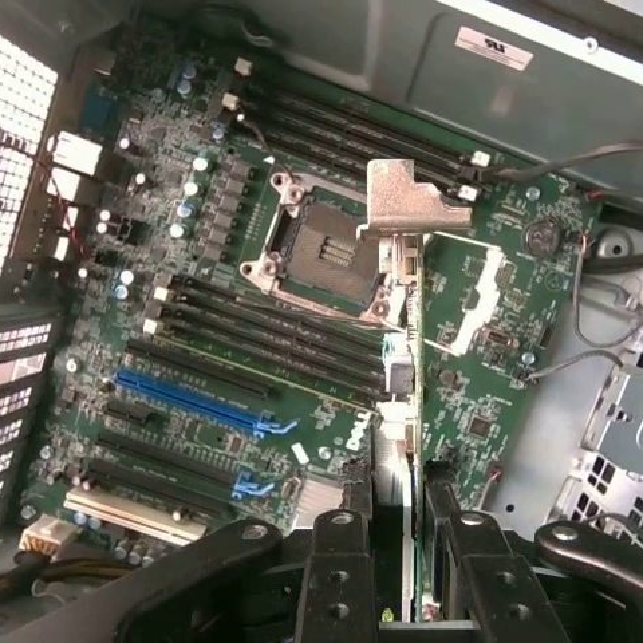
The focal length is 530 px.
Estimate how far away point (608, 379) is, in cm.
35.1
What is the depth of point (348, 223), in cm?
31.6
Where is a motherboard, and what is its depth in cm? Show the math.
Position in the image: (229, 367)
Endpoints: (72, 264), (523, 416)
Span in the image = sqrt((523 - 72)**2 + (416 - 264)**2) = 476 px
True span ~ 29.2 cm
Distance from the camera = focal length * true span / span in the image = 530 * 29.2 / 476 = 32.5 cm
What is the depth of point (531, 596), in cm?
7.8
